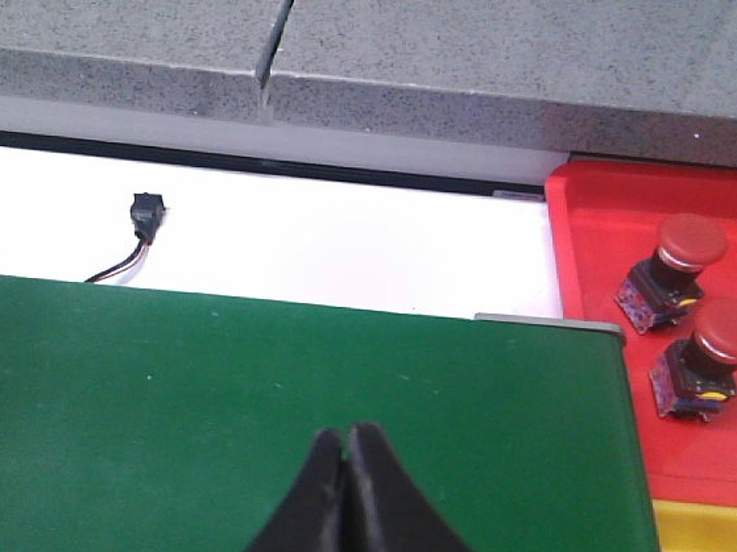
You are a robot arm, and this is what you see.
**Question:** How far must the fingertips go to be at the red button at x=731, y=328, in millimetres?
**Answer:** 301

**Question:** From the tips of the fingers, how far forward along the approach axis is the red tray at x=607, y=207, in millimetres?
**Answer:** 387

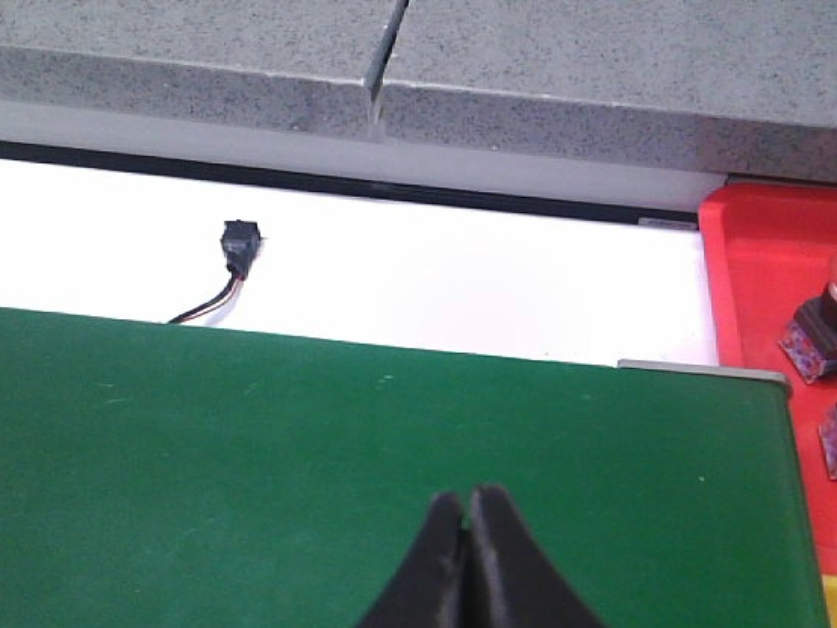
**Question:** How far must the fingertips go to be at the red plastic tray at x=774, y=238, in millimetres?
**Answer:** 426

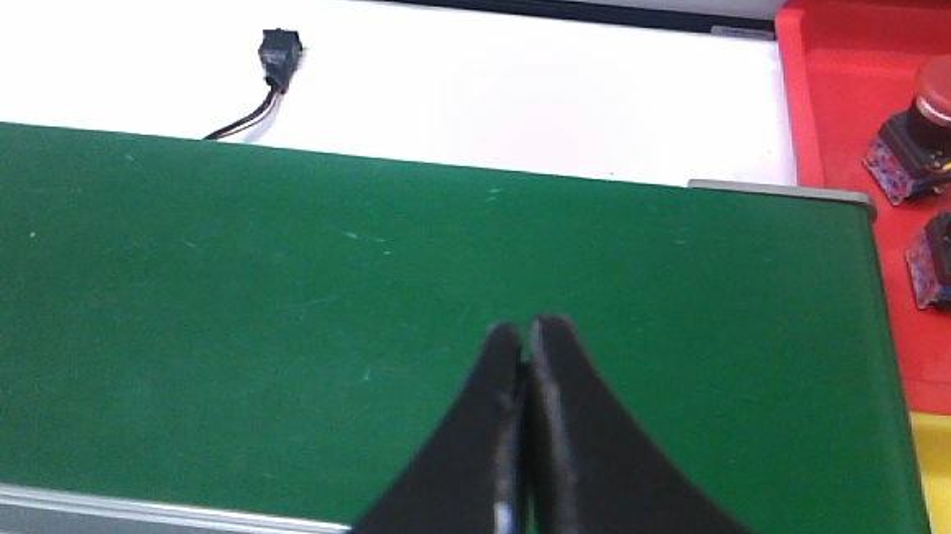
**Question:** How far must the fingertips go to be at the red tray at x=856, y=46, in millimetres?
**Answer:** 435

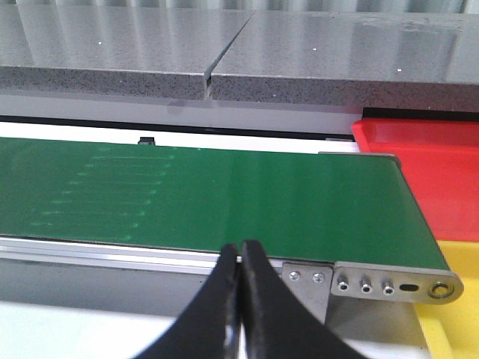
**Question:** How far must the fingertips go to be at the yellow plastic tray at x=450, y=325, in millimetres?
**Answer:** 251

